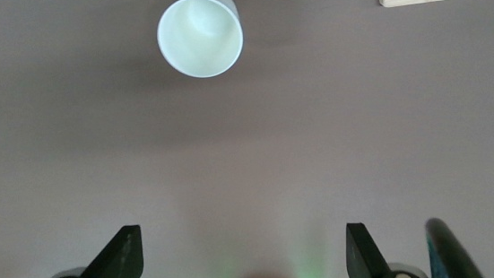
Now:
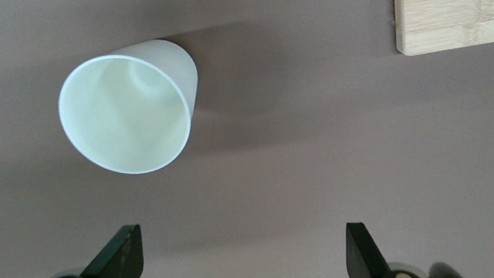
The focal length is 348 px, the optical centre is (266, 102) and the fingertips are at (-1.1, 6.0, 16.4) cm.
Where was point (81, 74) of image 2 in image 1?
[173, 10]
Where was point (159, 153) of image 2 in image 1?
[215, 65]
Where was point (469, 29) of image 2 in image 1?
out of view
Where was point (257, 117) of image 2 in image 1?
[279, 48]
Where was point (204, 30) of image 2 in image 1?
out of view
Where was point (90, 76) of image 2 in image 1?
[174, 12]
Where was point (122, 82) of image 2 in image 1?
[185, 20]
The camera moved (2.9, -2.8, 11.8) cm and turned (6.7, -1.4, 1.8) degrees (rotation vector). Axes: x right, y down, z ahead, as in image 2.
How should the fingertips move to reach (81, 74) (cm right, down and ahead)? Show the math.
Match in image 1: (173, 10)
Lens distortion: small
Without the rotation = (173, 10) rotated by (-6.7, 1.4, -1.8) degrees = (182, 56)
Shift in x = 182 - 81 = 101 px
Pixels from centre = 182 - 266 = -84 px
Depth = (focal length * move right - pixels from centre * move ahead) / shift = (348 * 2.9 - (-84) * 11.8) / 101 = (1009.2 - (-991.2)) / 101 = 2000.4 / 101 = 19.8 cm
Right of the camera = (x - centre x) * depth / focal length = (81 - 266) * 19.8 / 348 = -10.5 cm
Down from the camera = (y - centre y) * depth / focal length = (74 - 102) * 19.8 / 348 = -1.6 cm
Offset = (right, down, depth) - fingertips = (-10.5, -1.6, 19.8) - (-1.1, 6.0, 16.4) = (-9.4, -7.6, 3.4) cm
Would the fingertips close on that exact spot? no
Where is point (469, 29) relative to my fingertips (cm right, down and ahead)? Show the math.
Match in image 1: out of view, so can't triangulate
Depth by eye ~ 24.6 cm
Right of the camera ~ 14.5 cm
Down from the camera ~ -5.3 cm
Offset = (right, down, depth) - fingertips = (14.5, -5.3, 24.6) - (-1.1, 6.0, 16.4) = (15.6, -11.3, 8.2) cm
Would the fingertips close on that exact spot? no
